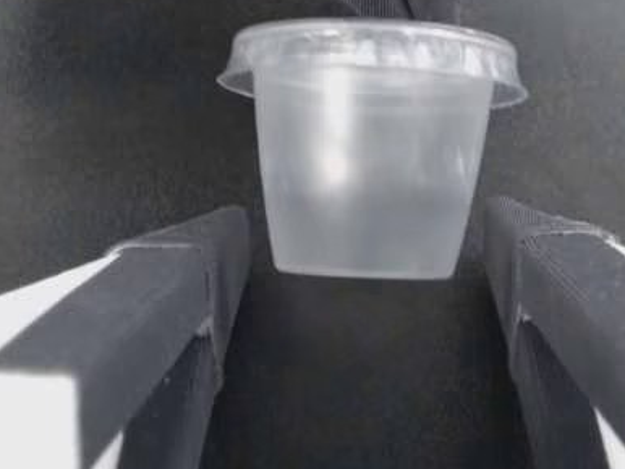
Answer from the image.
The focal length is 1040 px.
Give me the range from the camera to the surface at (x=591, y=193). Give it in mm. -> It's 163 mm away.
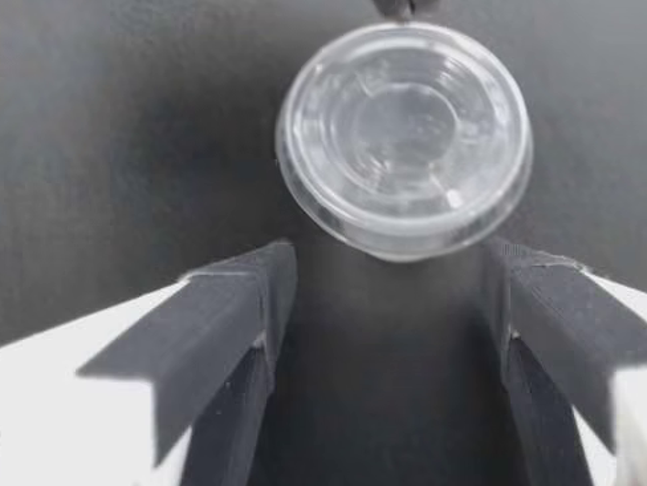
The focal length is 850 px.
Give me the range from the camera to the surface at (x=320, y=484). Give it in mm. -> It's 154 mm away.
